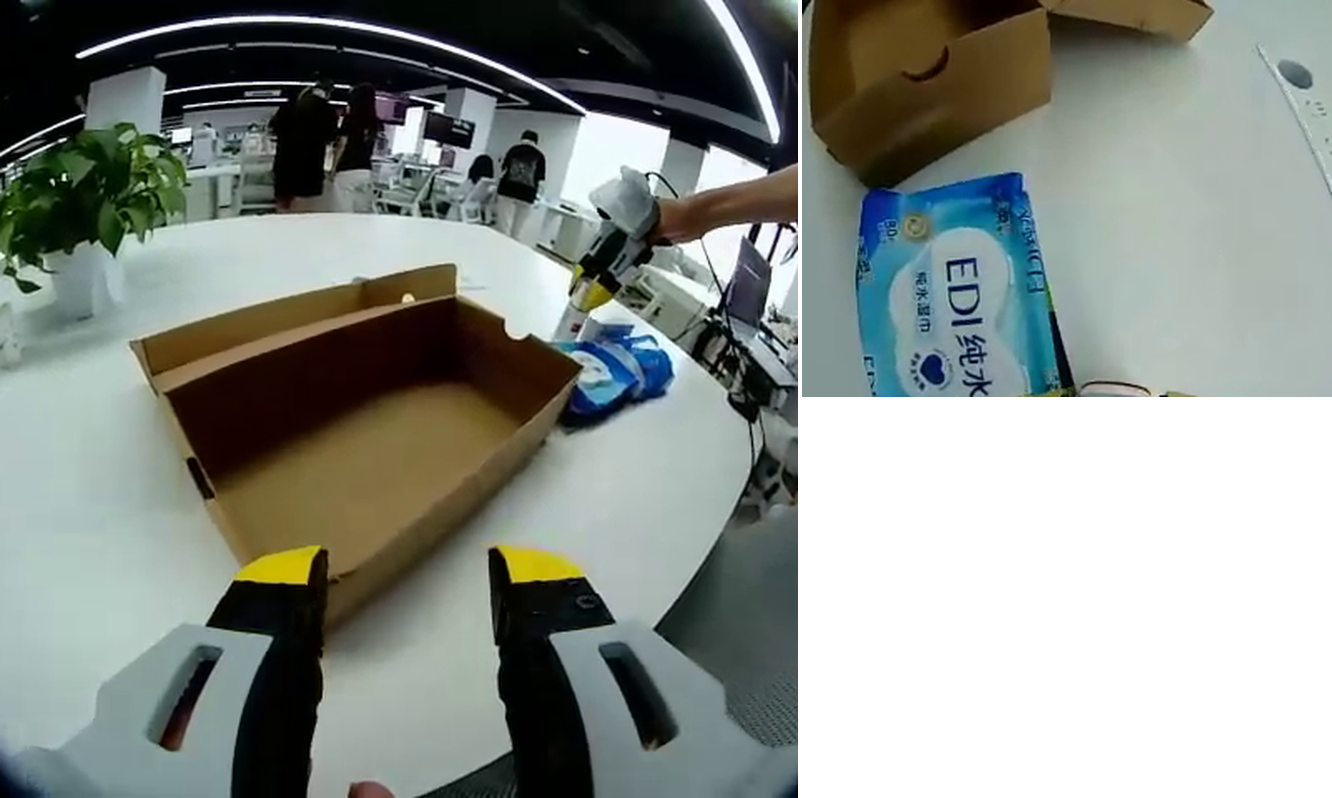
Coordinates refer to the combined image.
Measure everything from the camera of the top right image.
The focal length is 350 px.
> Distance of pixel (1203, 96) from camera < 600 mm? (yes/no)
yes
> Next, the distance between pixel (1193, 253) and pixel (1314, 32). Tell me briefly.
Roughly 345 mm in a straight line.
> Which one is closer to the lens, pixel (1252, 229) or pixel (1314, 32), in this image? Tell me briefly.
Looks like pixel (1252, 229).
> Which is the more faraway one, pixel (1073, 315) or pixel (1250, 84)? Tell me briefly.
My answer is pixel (1250, 84).
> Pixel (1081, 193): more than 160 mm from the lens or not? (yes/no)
yes
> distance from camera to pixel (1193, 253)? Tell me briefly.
About 220 mm.
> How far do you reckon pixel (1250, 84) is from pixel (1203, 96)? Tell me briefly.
Roughly 56 mm.
